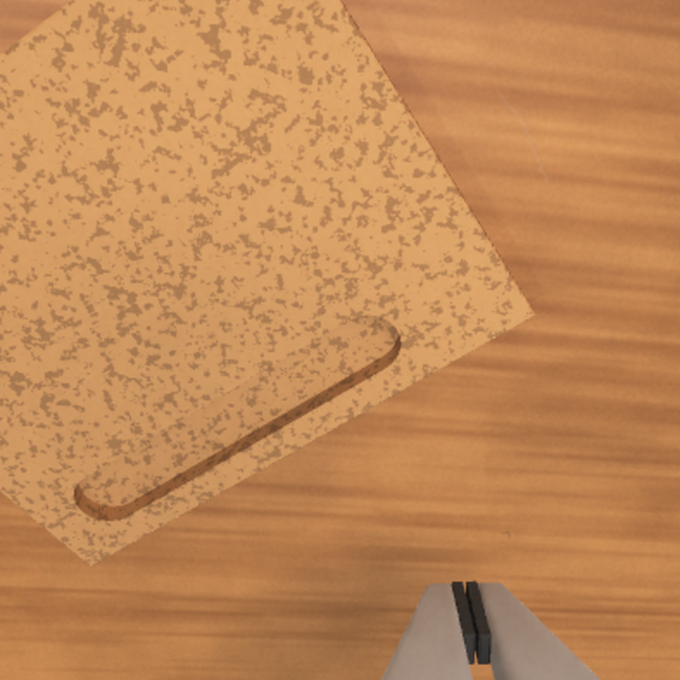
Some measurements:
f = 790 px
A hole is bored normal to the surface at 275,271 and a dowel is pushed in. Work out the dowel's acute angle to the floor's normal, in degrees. Around 0°
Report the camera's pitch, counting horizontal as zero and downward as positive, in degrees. Around 58°
